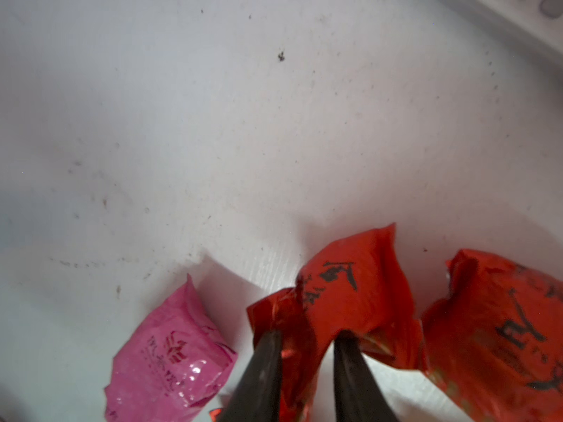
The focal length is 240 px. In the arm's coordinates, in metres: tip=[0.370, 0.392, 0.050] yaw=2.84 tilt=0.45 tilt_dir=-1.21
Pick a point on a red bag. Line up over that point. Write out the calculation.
Red bag: at (350, 292)
Where the gripper would land: (315, 345)
Gap right in the image: about 0.014 m
Gap up in the image: about 0.024 m
Image right, in the arm's axes = (cos(yaw), sin(yaw)) = (cos(2.84), sin(2.84)) = (-0.955, 0.297)
Image up, in the arm's axes = (-sin(yaw), cos(yaw)) = (-0.297, -0.955)
Move = gap right * image right + gap up * image up = 0.014 * (-0.955, 0.297) + 0.024 * (-0.297, -0.955) = (-0.020, -0.019) m
Goal = tip + move = (0.370, 0.392) + (-0.020, -0.019) = (0.350, 0.373) m
Length of the move = sqrt((-0.020)^2 + (-0.019)^2) = 0.028 m
Lined up already (within 0.02 m)? 0.028 >= 0.02, so no
